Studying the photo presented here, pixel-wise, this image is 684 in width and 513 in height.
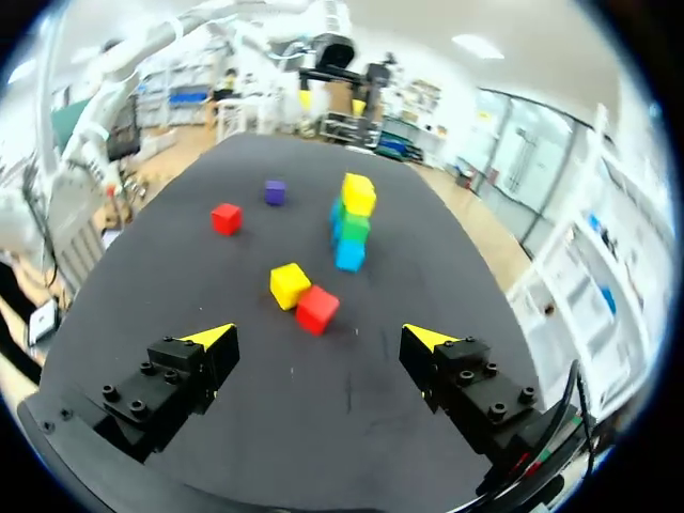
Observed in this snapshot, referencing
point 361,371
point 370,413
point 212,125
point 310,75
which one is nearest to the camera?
point 370,413

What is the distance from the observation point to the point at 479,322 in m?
0.27

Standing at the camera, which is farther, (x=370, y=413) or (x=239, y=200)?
(x=239, y=200)

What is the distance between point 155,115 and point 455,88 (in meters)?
6.30

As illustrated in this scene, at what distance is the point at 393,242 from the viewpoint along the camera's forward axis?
372mm

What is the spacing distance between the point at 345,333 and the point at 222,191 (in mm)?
323

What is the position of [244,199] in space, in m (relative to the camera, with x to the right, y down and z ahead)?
(-0.145, -0.086, 0.368)

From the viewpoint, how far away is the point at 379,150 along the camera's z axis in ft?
12.19

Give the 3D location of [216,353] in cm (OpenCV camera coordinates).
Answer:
(-4.5, 4.2, 7.7)

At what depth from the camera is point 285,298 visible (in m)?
0.22

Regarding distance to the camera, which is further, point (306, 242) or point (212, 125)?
point (212, 125)

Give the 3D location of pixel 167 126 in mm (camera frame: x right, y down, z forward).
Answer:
(-3274, -2502, 3242)

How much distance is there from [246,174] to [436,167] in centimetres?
480.6

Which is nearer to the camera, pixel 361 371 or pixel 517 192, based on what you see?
pixel 361 371

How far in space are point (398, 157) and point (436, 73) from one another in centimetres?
217.4

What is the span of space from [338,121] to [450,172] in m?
2.71

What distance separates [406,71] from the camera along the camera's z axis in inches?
126.78

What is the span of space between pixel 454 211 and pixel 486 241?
61.8 cm

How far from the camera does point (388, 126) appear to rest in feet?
12.74

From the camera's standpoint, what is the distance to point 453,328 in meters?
0.26

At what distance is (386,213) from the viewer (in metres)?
0.45

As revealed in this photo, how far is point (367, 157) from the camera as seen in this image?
0.72 meters

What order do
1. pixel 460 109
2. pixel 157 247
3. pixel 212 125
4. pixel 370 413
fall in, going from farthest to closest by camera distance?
pixel 460 109 → pixel 212 125 → pixel 157 247 → pixel 370 413
